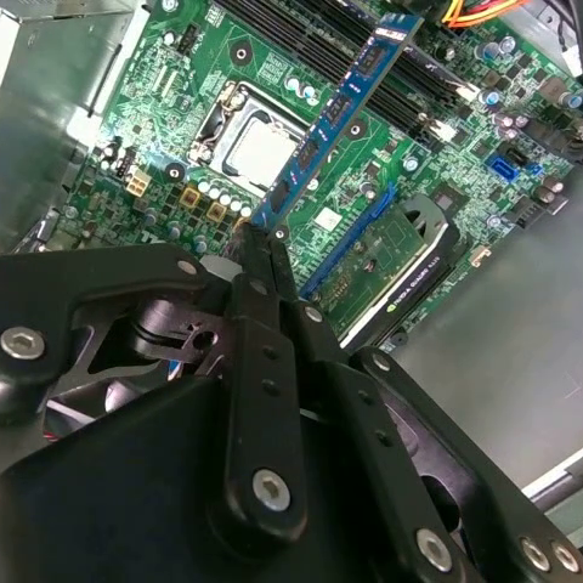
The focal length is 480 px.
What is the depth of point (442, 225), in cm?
22.5
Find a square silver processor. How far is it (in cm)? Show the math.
Pixel: (248, 139)
Edge pixels: (226, 177), (270, 99)
Apparent span = sqrt((270 - 226)^2 + (177 - 99)^2) = 90 px
Physical span: about 4.9 cm
Depth = focal length * physical span / apparent span = 480 * 4.9 / 90 = 26.1 cm
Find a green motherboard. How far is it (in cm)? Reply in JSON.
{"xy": [215, 100], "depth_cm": 26.1}
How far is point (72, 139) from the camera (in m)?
0.27
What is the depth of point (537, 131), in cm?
25.7
